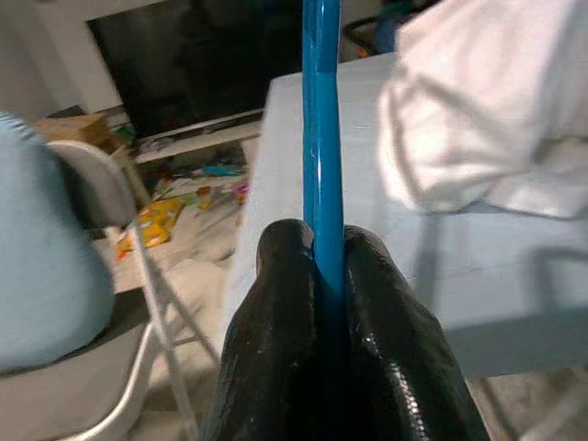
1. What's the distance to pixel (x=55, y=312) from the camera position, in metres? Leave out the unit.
0.659
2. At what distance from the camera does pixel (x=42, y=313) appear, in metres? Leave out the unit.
0.656
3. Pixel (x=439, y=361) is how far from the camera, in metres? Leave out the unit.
0.058
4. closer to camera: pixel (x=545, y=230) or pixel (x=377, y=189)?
pixel (x=545, y=230)
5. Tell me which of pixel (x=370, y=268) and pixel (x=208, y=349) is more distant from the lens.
pixel (x=208, y=349)
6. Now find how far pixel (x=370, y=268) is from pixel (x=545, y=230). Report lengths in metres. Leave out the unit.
0.182
